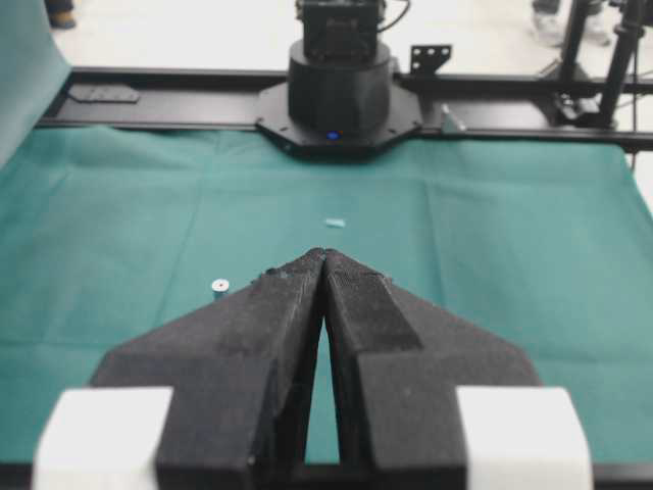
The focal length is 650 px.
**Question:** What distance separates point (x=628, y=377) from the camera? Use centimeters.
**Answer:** Maybe 43.3 centimeters.

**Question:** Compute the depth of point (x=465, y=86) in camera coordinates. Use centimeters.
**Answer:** It's 80.6 centimeters away.

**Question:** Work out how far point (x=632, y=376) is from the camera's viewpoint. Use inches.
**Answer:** It's roughly 17.1 inches from the lens.

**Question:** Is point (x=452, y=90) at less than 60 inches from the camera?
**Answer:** yes

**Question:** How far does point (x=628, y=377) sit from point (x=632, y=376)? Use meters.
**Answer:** I'd say 0.003 meters.

